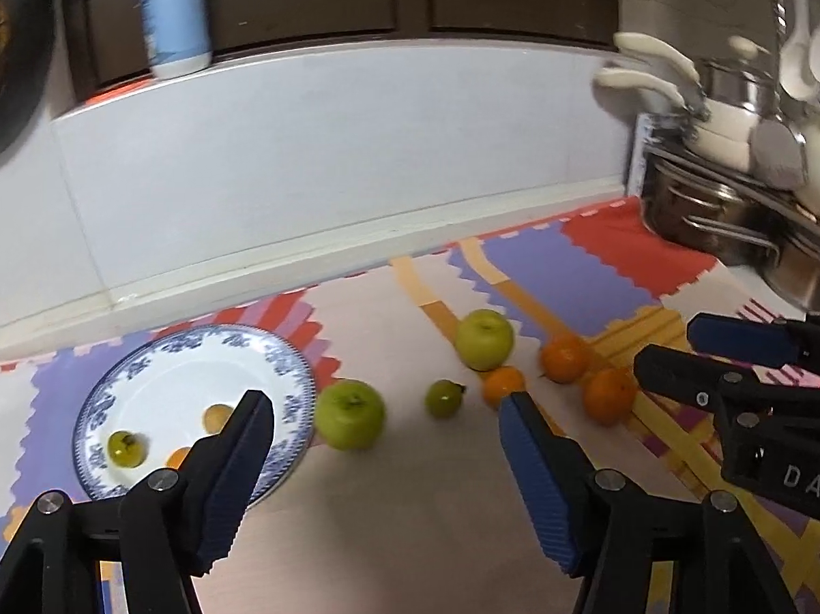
If the two objects switched spots, which would shift right in the camera's view, the green fruit @ <350, 413> or the small orange @ <567, 355>?
A: the green fruit
B: the small orange
Answer: A
Dragging a cursor across the photo from the left edge to the right edge, which would it pass first, the small orange @ <567, 355> or the green fruit @ <350, 413>?
A: the small orange
B: the green fruit
Answer: B
